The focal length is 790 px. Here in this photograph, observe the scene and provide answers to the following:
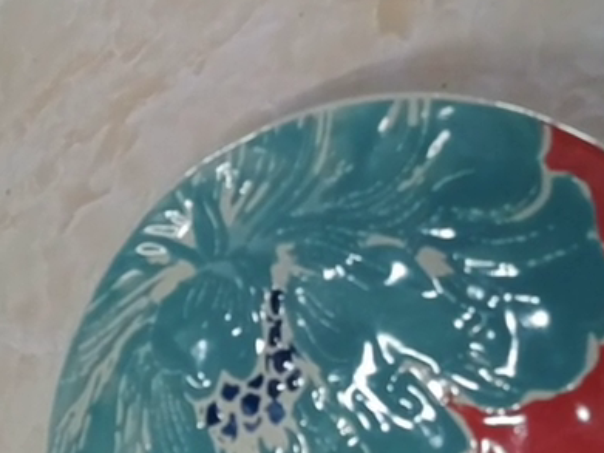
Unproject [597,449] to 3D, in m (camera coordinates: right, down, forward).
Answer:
(0.072, 0.054, 0.182)

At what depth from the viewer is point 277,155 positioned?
233mm

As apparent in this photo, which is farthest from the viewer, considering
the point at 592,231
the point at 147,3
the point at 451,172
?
the point at 147,3

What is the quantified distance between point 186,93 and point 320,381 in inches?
4.86

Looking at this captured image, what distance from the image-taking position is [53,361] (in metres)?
0.28

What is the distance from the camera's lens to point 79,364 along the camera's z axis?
24.6cm

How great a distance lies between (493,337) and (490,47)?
0.09 m

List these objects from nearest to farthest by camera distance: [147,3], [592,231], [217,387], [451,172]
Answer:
1. [592,231]
2. [451,172]
3. [217,387]
4. [147,3]

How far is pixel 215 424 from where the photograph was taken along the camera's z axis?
0.23m

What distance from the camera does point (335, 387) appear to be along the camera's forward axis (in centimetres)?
21.9

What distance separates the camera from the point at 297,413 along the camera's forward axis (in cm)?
22.3

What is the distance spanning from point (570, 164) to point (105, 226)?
17.1 cm

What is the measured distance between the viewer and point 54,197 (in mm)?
305

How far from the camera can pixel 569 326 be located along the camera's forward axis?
192 millimetres

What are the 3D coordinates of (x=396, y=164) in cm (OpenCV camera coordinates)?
(2.6, -1.7, 21.9)

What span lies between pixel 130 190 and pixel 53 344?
0.07 metres

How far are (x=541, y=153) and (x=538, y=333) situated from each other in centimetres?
4.6

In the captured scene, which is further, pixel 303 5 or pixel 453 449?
pixel 303 5

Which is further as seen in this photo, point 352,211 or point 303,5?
point 303,5

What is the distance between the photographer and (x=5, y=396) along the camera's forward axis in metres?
0.29

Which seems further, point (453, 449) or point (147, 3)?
point (147, 3)

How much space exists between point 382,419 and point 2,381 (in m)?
0.16

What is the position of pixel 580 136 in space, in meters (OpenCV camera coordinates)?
(0.069, -0.022, 0.189)
